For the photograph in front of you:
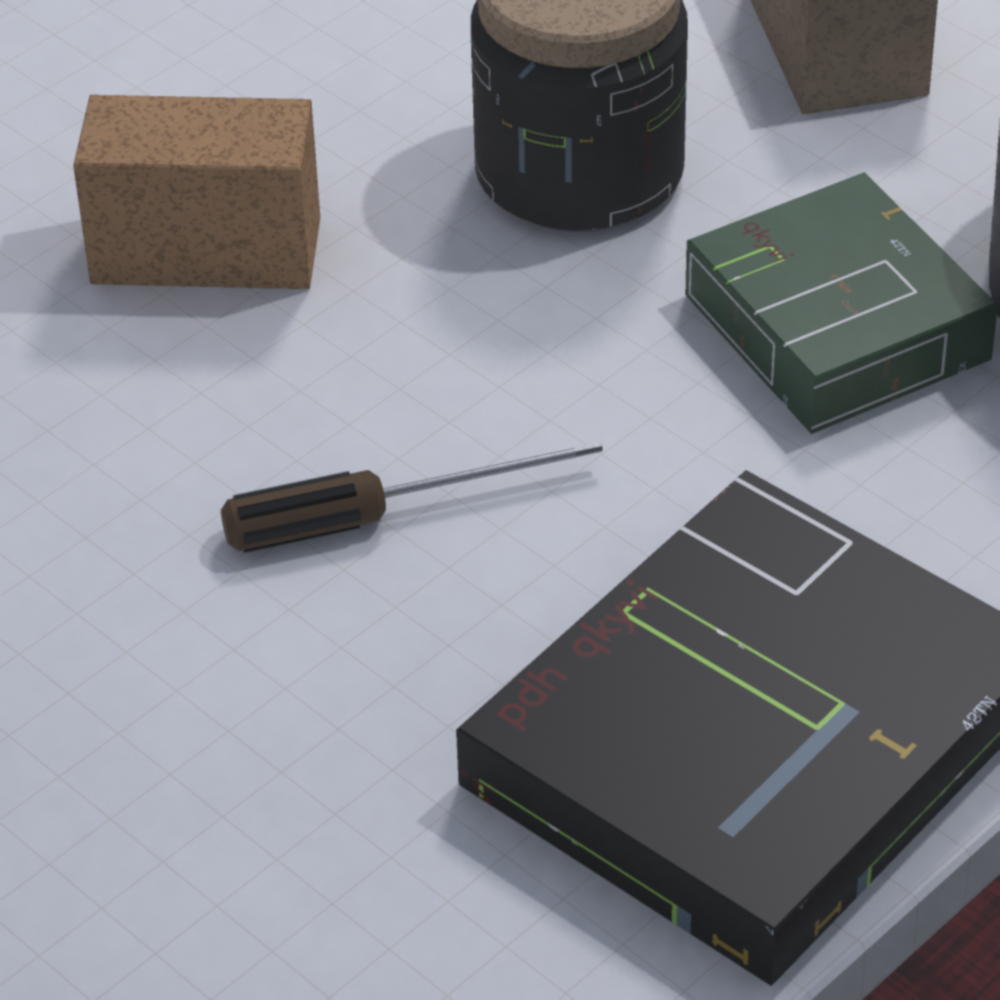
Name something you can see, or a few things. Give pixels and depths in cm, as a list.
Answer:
- screwdriver [340, 502]: 115.0 cm

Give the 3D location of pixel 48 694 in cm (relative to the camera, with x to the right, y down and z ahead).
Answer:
(-15.2, 6.6, 111.2)

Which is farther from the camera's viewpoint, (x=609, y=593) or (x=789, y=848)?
(x=609, y=593)

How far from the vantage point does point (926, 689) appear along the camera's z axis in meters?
1.066

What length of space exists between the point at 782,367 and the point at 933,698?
0.175 m

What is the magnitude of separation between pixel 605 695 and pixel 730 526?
3.45 inches

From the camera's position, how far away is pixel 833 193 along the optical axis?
1.244 m

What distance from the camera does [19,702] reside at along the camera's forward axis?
1.109 meters

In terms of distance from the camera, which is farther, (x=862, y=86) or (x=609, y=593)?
(x=862, y=86)

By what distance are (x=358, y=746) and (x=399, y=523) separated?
0.104 m

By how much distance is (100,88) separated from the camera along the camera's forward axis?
134.5 centimetres

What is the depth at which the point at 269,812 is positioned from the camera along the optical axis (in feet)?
3.522

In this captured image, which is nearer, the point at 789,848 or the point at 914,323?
the point at 789,848

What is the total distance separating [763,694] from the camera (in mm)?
1066

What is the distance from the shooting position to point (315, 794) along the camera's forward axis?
1.078 m

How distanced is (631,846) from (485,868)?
0.178 ft

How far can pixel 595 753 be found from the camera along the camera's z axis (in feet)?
3.445

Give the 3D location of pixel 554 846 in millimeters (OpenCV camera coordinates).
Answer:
(18, 111, 1060)
